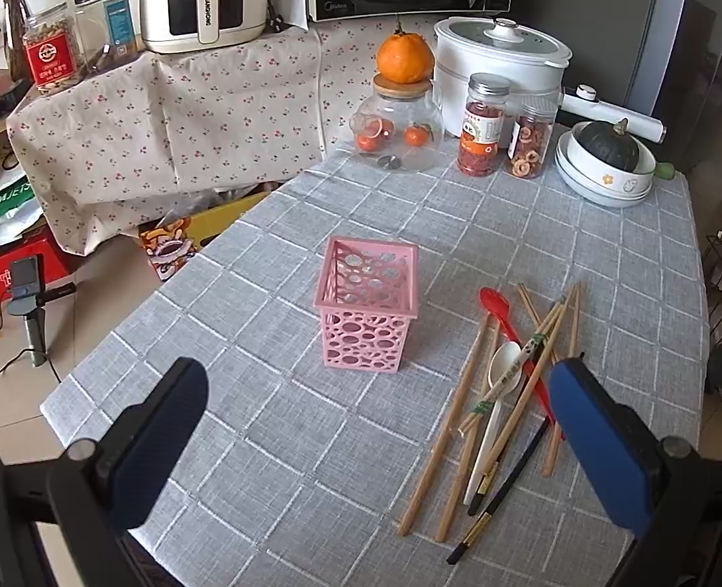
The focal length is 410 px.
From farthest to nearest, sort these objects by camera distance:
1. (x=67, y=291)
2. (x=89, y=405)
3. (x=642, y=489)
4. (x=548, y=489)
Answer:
1. (x=67, y=291)
2. (x=89, y=405)
3. (x=548, y=489)
4. (x=642, y=489)

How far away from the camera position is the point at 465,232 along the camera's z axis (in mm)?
492

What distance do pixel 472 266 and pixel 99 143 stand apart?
630 millimetres

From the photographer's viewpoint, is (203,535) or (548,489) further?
(548,489)

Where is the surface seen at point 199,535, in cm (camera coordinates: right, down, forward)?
(-13.1, 20.0, 27.0)

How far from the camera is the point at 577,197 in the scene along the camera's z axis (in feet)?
1.782

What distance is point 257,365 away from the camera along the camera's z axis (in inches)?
14.79

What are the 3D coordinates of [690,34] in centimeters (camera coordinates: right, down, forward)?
(70.0, -52.2, 51.1)

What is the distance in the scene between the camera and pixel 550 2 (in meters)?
0.706

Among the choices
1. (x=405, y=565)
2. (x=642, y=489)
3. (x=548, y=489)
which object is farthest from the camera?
(x=548, y=489)

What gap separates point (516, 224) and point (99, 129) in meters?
0.677

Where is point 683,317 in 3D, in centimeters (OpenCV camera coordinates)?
(40.8, 4.4, 39.9)

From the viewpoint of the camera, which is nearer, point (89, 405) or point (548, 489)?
point (548, 489)

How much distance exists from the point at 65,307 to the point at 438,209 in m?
0.779

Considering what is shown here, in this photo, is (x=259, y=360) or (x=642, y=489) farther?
(x=259, y=360)

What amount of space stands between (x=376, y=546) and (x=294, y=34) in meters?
0.743

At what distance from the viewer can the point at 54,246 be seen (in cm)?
69.8

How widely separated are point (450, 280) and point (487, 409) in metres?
0.162

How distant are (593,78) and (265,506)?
99.6cm

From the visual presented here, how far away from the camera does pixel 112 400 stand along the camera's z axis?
1.114 feet

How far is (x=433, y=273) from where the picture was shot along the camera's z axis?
0.450 m

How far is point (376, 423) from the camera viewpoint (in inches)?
13.50

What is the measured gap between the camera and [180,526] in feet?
0.895
